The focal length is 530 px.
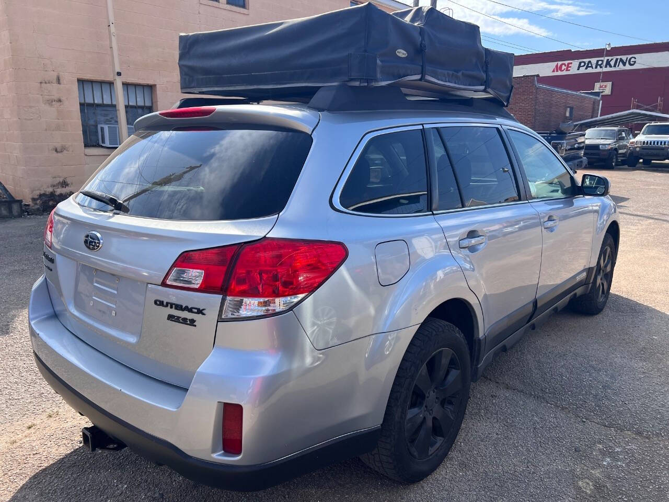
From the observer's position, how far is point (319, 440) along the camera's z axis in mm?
2027

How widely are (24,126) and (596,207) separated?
32.4 feet

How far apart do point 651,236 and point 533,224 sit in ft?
21.8

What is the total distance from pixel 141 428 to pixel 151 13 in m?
11.4

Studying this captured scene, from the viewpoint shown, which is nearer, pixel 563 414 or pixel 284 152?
pixel 284 152

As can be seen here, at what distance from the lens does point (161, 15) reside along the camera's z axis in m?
11.5

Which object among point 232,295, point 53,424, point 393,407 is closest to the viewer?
point 232,295

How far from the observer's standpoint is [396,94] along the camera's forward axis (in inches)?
111

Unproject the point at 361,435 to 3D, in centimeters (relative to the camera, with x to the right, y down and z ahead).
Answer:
(11, 75, 216)

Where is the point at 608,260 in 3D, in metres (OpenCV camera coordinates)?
(2.61, 0.09, 5.08)

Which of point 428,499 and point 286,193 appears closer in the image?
point 286,193

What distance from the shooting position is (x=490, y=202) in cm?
313

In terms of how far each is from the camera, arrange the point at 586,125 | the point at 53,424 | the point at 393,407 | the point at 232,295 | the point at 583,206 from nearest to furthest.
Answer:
the point at 232,295
the point at 393,407
the point at 53,424
the point at 583,206
the point at 586,125

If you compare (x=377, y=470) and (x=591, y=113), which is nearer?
(x=377, y=470)

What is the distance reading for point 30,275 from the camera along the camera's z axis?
19.4 feet

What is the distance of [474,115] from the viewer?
3334 mm

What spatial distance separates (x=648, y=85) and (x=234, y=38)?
4219cm

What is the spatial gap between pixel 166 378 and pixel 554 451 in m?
2.11

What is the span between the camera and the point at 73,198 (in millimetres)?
2732

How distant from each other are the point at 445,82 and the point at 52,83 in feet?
31.3

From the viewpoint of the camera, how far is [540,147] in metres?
4.01

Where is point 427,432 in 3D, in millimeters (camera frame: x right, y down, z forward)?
(450, 877, 2576)

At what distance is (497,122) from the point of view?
348cm
